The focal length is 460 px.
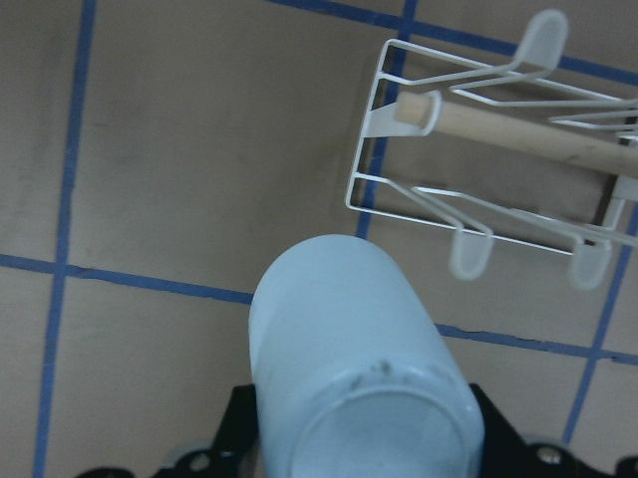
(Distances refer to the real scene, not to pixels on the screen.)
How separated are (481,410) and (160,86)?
32.7 cm

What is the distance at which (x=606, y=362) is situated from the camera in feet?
1.413

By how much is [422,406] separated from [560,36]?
19.1 cm

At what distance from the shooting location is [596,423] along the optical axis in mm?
443

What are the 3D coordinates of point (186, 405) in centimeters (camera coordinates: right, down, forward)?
(-11.8, 14.7, 40.9)

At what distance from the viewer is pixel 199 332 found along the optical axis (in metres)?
0.396

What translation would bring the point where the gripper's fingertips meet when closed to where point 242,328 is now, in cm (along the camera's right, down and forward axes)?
(-7.9, 1.9, 23.8)

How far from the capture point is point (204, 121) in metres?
0.364

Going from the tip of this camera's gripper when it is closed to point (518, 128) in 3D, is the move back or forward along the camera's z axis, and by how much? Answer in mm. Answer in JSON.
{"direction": "forward", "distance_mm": 47}

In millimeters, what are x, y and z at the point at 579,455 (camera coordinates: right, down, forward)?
(252, 211, 448)

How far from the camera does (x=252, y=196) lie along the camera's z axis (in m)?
0.378

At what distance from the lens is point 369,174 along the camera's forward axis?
0.380 m

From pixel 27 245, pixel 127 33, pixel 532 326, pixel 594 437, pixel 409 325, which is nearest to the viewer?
pixel 409 325

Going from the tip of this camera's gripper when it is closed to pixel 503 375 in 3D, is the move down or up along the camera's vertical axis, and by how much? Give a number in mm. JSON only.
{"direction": "down", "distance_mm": 68}

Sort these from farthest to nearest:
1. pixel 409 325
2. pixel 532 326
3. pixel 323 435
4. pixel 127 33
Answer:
pixel 532 326
pixel 127 33
pixel 409 325
pixel 323 435

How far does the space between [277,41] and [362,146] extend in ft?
0.341

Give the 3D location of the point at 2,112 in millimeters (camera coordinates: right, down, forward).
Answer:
(-243, -97, 352)

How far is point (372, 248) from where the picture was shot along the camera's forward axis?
17.7 cm

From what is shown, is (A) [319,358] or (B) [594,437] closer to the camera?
(A) [319,358]

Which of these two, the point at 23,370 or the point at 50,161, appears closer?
the point at 50,161

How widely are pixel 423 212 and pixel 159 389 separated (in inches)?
10.81

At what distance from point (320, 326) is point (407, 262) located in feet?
0.906

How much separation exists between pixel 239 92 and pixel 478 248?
223 millimetres

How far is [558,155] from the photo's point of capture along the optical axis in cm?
21.1

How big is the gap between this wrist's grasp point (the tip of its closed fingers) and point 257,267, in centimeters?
24.1

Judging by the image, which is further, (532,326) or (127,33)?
(532,326)

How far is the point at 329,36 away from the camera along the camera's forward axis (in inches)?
14.12
